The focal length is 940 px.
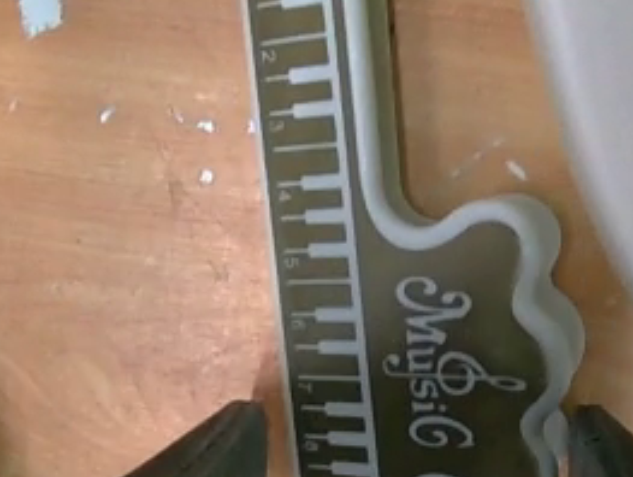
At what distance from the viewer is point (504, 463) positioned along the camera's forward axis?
0.431 ft

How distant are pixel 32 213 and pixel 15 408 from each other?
1.29 inches

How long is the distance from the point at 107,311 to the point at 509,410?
68 millimetres

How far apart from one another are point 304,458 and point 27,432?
48 millimetres

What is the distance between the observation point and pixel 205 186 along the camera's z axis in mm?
153

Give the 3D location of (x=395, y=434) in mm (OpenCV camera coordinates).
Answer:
(12, 29, 138)

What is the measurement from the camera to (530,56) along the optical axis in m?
0.14

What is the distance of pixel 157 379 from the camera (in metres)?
0.16

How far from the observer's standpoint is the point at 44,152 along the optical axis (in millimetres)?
157

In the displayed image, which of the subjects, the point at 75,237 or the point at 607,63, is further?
the point at 75,237

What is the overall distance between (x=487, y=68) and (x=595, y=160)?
0.08m

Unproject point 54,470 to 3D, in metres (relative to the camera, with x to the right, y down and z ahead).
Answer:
(-0.043, 0.039, 0.162)

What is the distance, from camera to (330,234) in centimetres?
13.9

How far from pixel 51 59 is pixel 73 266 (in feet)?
0.11

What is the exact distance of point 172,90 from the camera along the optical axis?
0.501 feet

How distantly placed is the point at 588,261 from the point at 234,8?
67 millimetres

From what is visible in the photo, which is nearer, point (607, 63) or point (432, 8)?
point (607, 63)

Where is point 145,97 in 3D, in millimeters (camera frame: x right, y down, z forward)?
(-26, -22, 154)

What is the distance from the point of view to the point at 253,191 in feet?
0.50

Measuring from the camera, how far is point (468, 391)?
5.20 inches
